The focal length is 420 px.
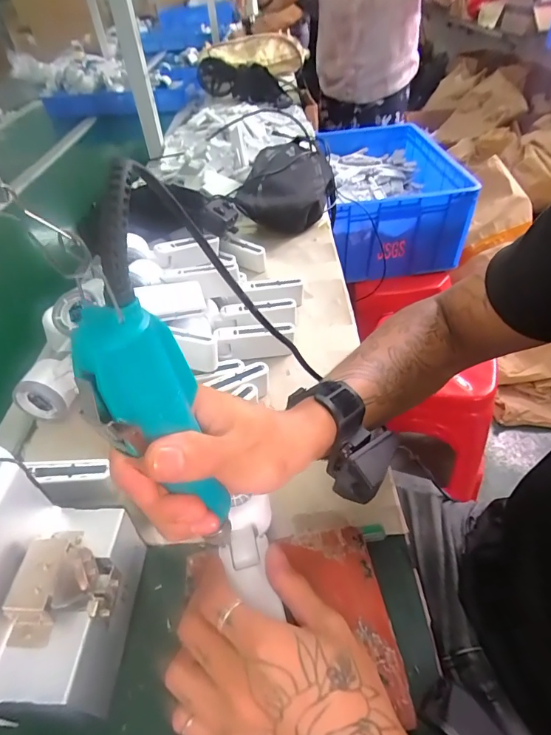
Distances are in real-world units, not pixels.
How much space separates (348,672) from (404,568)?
14.3 centimetres

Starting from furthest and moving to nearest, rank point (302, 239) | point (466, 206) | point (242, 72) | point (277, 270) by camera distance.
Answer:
point (242, 72), point (466, 206), point (302, 239), point (277, 270)

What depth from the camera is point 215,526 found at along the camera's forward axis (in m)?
0.245

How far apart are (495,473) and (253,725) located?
1125 mm

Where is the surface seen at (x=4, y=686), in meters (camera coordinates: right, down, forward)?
(-0.160, 0.188, 0.246)

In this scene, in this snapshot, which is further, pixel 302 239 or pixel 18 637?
pixel 302 239

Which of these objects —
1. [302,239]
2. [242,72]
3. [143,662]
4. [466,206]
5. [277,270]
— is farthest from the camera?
[242,72]

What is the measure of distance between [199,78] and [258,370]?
1.538 m

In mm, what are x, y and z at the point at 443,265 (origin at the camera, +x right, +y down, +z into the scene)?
(448, -271, 1108)

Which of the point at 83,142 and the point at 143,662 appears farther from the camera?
the point at 83,142

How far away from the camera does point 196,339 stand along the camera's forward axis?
1.506 ft

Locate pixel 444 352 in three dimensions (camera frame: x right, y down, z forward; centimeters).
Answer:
(15.5, -1.4, 38.2)

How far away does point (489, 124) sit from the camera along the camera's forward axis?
2.177 metres

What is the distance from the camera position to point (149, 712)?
0.983ft

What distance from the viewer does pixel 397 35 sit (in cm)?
132.8

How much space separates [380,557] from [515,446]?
105.0 centimetres

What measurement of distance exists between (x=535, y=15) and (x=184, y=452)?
263.7cm

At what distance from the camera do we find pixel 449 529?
510 millimetres

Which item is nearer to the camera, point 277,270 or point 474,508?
point 474,508

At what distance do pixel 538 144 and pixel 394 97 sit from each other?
0.674 meters

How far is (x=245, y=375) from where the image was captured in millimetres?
474

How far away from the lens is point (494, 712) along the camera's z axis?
0.374 meters

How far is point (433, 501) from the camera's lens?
52.8 centimetres
